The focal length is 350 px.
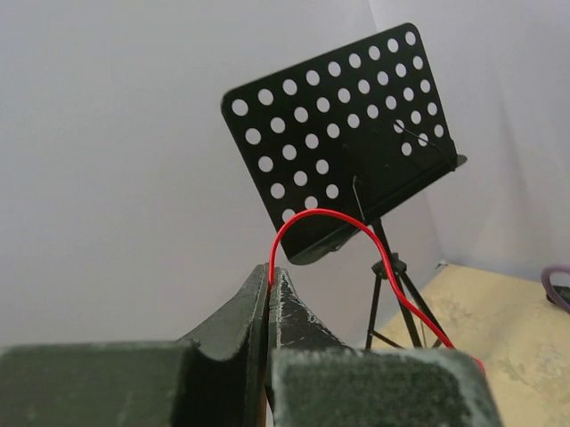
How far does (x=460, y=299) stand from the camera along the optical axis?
92.9cm

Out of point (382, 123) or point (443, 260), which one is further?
point (443, 260)

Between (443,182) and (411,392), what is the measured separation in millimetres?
1062

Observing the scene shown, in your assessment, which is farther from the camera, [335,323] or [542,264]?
[542,264]

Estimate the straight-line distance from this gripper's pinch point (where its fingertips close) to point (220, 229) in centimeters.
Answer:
60.2

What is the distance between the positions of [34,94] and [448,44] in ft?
2.739

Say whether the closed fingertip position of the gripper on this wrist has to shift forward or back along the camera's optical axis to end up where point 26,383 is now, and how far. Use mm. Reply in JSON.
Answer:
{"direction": "back", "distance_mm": 117}

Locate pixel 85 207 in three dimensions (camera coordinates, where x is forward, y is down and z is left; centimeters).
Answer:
(60.3, -1.5, 35.8)

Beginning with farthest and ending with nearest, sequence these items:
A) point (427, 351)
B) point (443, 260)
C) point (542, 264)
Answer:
point (443, 260), point (542, 264), point (427, 351)

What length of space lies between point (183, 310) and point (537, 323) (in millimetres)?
777

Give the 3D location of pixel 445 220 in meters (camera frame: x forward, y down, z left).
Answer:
(1.058, 0.012, -0.474)

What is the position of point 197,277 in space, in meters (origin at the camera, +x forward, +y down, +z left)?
(0.716, 0.127, 0.193)

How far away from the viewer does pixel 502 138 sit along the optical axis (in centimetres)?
79.8

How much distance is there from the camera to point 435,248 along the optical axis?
3.645 ft

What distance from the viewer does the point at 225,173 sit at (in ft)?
2.390

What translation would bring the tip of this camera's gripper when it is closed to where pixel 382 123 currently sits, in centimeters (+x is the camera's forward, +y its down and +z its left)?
(43.8, -18.2, -16.3)

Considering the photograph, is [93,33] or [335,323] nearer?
[335,323]

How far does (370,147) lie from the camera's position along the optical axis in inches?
22.79

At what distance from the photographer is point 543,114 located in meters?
0.709

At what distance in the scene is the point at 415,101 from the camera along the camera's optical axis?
61.4 cm

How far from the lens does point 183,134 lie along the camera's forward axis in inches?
26.68

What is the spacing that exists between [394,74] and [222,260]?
0.491m

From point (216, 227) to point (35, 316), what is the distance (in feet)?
1.135

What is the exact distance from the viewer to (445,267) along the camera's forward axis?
108.2cm

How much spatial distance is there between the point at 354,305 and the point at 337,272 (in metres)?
0.113

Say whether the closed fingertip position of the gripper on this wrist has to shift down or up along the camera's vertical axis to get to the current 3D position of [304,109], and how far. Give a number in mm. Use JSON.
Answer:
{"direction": "up", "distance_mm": 185}

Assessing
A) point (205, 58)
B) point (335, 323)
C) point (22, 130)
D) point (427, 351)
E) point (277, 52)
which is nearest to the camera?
point (427, 351)
